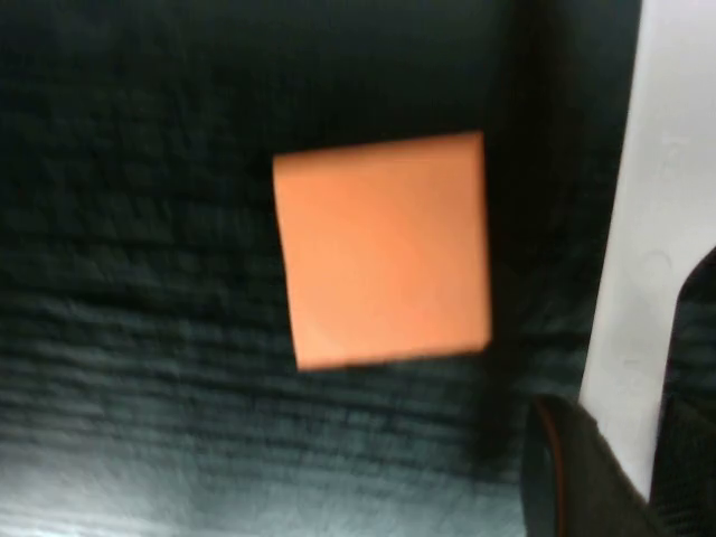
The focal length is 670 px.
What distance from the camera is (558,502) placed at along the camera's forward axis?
0.082 m

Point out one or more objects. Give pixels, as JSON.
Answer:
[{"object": "orange square", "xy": [386, 253]}]

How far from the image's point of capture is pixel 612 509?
7.8cm

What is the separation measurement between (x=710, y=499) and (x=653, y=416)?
0.028 meters

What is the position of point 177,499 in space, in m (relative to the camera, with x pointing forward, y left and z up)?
(0.171, 0.044, -0.056)

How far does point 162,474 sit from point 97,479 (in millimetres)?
16

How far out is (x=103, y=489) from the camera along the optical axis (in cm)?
17.0

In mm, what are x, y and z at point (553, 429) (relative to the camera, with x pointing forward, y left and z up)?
(98, -29, -22)

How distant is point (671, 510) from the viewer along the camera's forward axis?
0.106 m

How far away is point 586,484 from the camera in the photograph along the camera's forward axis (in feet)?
0.272

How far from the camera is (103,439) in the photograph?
167 millimetres

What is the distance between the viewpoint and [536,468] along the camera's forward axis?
0.105 metres

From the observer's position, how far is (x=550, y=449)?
0.095m
